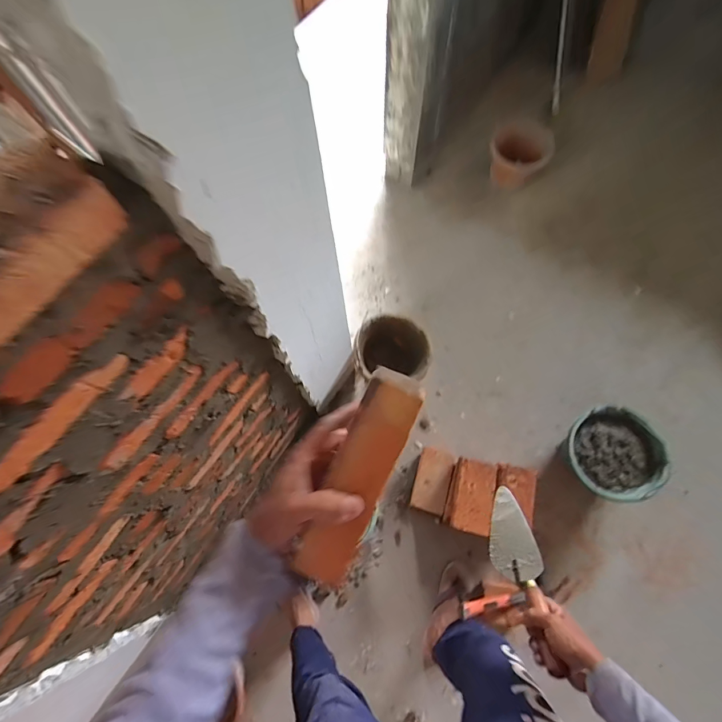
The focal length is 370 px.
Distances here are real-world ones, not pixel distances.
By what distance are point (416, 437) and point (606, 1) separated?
5.361ft

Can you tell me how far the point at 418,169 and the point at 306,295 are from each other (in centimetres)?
100.9

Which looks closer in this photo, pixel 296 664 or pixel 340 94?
pixel 296 664

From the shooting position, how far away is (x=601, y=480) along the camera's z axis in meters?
1.085

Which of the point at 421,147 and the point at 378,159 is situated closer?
the point at 421,147

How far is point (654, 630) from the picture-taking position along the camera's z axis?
115.3cm

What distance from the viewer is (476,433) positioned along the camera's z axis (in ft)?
4.323

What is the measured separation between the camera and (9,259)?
0.287m

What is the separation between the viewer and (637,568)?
1166 millimetres

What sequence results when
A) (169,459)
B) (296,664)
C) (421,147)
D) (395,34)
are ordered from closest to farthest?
(169,459), (296,664), (395,34), (421,147)

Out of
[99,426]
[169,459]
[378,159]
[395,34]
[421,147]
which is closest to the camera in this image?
[99,426]

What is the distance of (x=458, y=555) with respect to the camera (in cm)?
114.4

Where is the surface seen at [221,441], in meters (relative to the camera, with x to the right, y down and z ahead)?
(-0.299, 0.173, 0.798)

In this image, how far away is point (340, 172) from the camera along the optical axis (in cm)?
162.8

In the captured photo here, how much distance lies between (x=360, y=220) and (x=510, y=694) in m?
1.481

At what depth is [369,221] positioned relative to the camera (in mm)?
1523

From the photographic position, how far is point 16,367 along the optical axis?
34.2 cm

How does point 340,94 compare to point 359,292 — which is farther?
point 340,94

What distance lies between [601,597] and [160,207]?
5.087ft

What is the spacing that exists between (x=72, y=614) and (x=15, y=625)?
0.475 feet

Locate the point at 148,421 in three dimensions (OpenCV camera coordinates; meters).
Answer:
(-0.311, 0.089, 0.546)

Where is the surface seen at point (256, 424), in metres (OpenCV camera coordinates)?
(-0.255, 0.155, 0.910)

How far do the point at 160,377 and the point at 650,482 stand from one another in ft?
4.301
